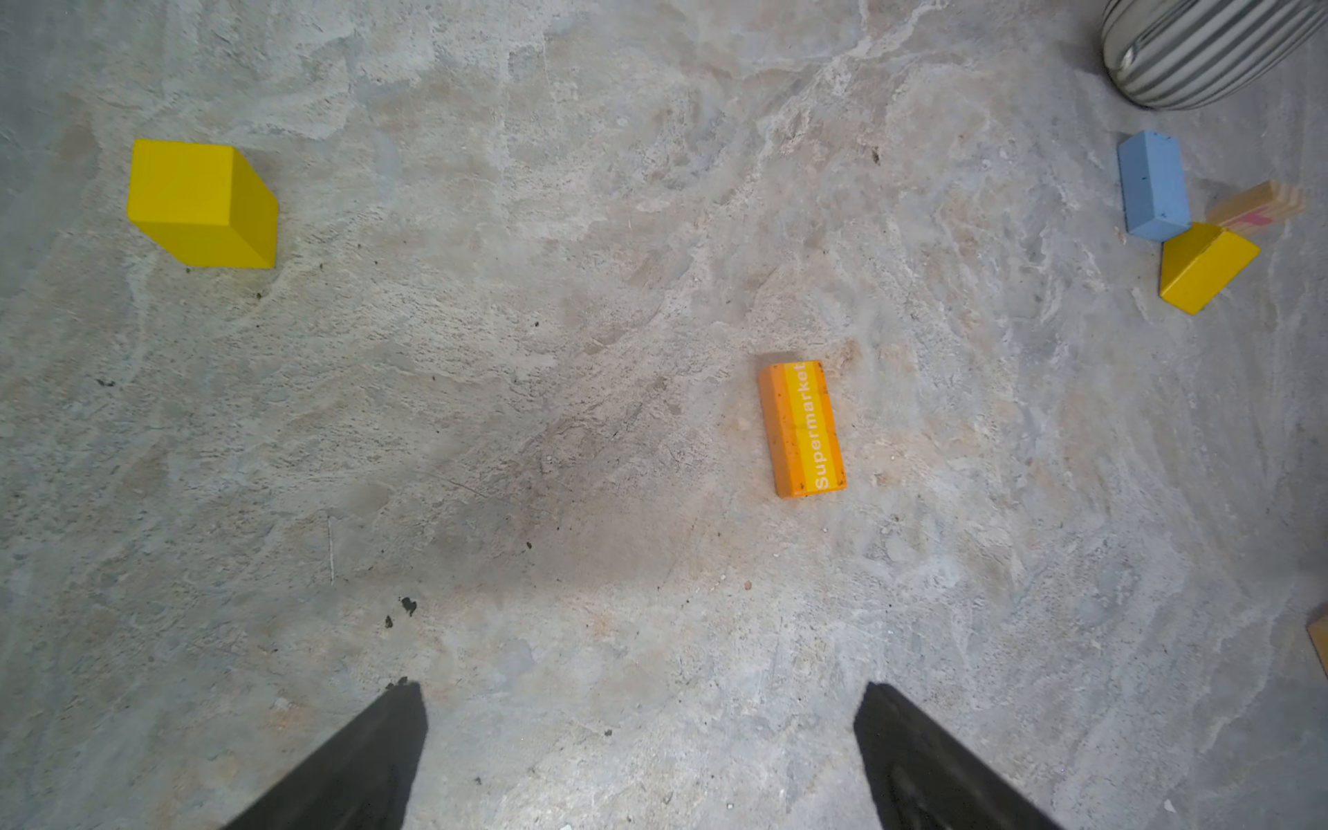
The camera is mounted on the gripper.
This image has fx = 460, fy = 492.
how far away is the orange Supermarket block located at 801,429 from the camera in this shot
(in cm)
21.2 cm
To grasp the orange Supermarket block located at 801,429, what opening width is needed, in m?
0.032 m
